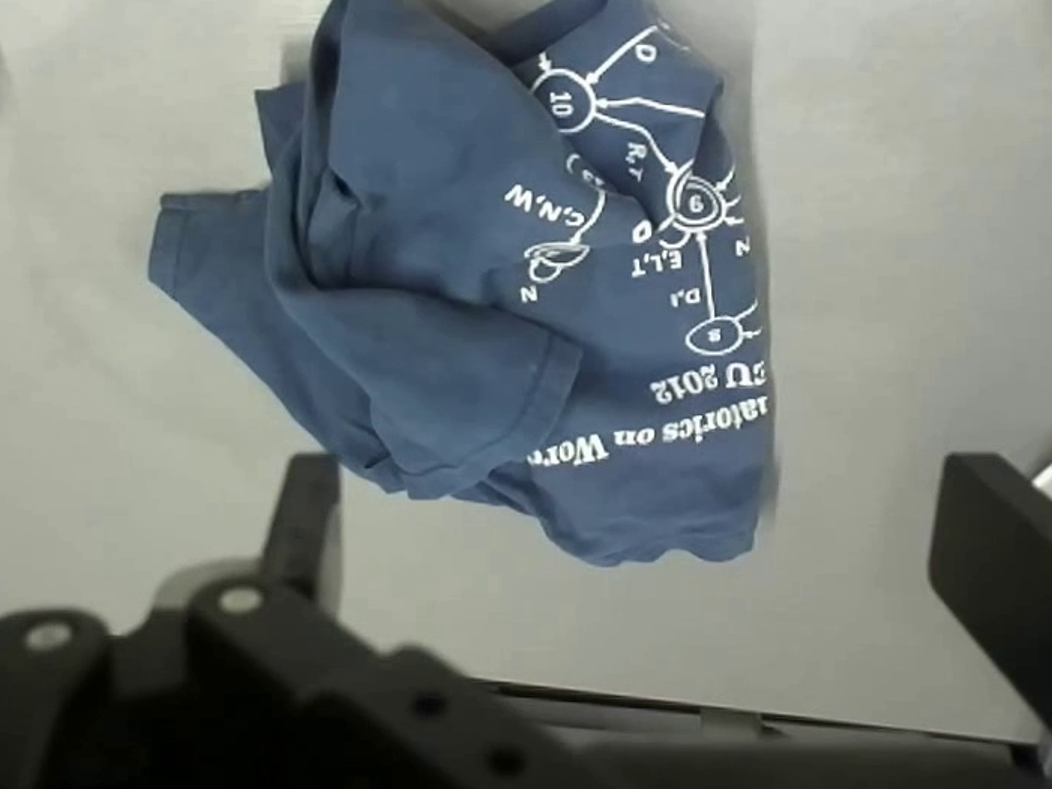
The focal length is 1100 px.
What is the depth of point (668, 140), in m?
0.426
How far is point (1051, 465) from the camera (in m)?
0.549
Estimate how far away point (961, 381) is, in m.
0.540
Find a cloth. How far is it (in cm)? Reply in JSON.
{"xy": [471, 284], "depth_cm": 47.7}
